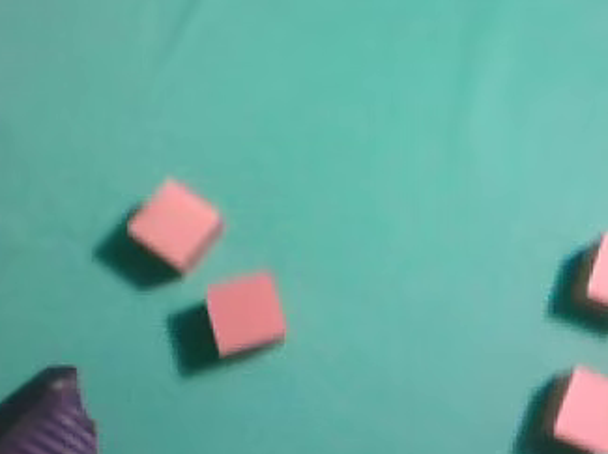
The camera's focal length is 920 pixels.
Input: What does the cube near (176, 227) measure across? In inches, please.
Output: 1.3in.
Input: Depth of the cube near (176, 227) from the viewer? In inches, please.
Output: 15.5in.
